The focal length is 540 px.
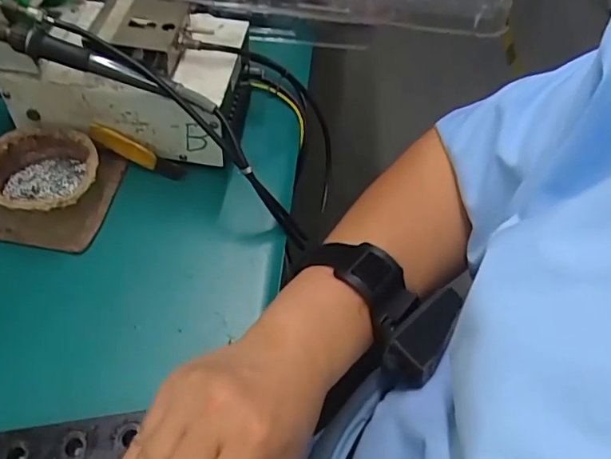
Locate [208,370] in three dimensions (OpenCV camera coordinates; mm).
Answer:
(-50, 73, 273)

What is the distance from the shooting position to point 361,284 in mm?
335

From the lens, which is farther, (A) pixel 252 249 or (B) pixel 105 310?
(A) pixel 252 249

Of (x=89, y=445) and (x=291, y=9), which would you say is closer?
(x=89, y=445)

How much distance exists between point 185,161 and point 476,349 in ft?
0.96

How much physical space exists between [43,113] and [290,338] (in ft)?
0.91

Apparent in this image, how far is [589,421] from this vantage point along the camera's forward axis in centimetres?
17.7

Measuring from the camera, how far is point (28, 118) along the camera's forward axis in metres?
0.42

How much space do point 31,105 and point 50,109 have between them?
0.01 m

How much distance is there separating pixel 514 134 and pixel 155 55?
25.9cm

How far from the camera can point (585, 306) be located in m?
0.19

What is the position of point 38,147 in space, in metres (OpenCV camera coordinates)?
(-0.216, -0.066, 0.422)

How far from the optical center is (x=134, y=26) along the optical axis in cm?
39.4

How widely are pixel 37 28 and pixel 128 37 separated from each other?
0.202ft

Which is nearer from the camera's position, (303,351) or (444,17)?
(303,351)

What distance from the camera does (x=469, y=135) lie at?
361 millimetres

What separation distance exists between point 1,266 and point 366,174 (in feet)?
2.90

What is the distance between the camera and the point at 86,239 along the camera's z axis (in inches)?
15.32

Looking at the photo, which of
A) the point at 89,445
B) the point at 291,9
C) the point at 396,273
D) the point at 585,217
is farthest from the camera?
the point at 291,9

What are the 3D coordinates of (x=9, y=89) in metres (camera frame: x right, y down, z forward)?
(-0.230, -0.109, 0.404)

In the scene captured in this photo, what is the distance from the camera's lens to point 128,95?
392mm

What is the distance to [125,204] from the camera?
0.42 meters

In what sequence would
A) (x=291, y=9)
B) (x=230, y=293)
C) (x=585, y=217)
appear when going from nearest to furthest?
(x=585, y=217), (x=230, y=293), (x=291, y=9)
